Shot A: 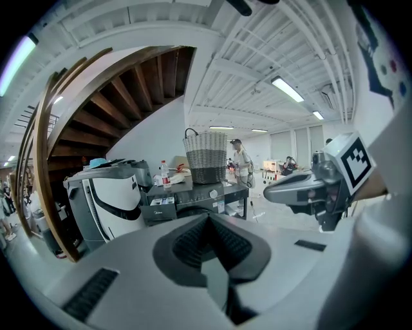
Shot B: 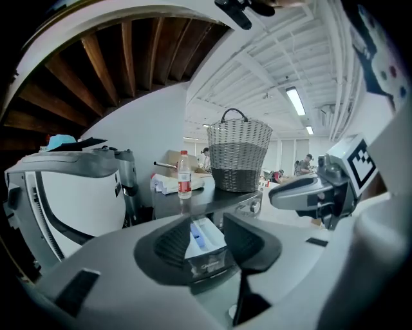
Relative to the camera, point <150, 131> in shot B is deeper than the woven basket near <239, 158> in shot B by 0.87 m.
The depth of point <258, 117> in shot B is 3.06 m.
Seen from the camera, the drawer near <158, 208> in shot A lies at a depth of 0.48 m.
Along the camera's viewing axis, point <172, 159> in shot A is 2.01 m out.
